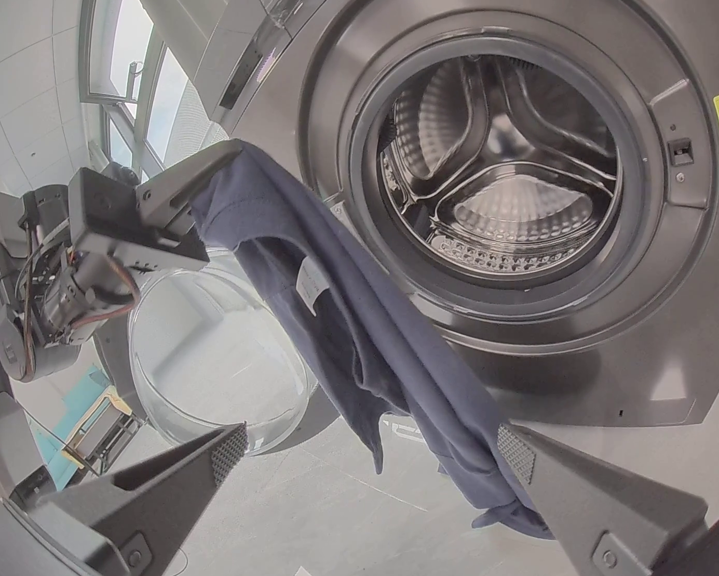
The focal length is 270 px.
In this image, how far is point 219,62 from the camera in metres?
0.27

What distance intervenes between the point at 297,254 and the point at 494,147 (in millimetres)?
471

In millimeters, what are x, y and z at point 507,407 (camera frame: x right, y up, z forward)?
(284, -230, 450)

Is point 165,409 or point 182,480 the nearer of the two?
point 182,480

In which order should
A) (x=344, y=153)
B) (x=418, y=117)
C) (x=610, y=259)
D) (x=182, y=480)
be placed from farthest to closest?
(x=418, y=117) → (x=344, y=153) → (x=610, y=259) → (x=182, y=480)

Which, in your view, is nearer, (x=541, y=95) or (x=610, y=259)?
(x=610, y=259)

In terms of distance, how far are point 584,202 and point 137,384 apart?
31.91 inches

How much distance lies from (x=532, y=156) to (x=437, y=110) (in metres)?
0.20

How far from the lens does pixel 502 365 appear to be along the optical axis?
15.22 inches

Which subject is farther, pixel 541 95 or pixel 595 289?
pixel 541 95

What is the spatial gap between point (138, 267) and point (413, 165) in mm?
571

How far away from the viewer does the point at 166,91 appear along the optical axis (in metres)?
1.40

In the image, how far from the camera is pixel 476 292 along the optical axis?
0.37 m

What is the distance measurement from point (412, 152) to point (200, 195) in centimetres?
52.6

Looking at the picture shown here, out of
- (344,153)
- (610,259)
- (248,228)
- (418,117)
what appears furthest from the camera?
(418,117)

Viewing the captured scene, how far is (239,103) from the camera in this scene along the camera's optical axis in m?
0.31

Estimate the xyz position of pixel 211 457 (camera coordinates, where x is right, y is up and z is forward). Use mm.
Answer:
(-50, -57, 74)

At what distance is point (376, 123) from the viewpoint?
263mm

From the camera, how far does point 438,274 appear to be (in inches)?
15.46

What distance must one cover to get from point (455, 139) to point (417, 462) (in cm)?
68.6

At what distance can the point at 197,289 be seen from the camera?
0.31 m

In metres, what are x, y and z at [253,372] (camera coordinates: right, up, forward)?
(-0.143, -0.113, 0.340)

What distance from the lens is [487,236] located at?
557mm
